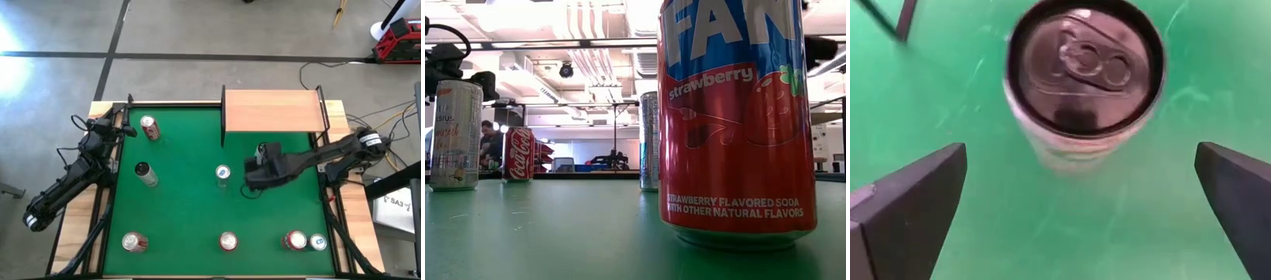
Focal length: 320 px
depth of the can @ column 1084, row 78 The depth is 10.3cm.
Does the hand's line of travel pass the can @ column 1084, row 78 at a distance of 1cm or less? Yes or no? no
